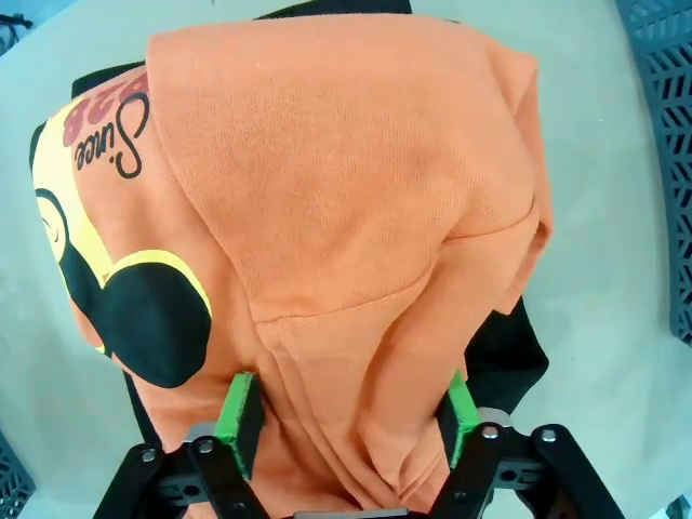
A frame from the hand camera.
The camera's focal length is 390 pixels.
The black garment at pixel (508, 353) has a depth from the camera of 0.19 m.
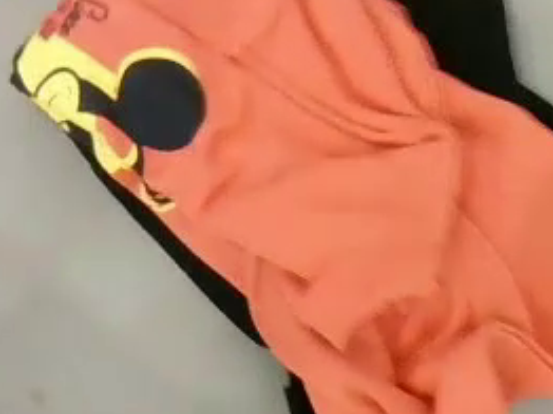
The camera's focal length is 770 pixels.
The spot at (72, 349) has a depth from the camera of 0.43 m.
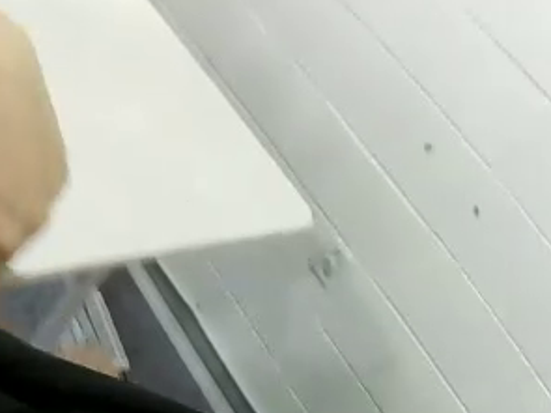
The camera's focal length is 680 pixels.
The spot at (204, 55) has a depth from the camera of 1.88 m.
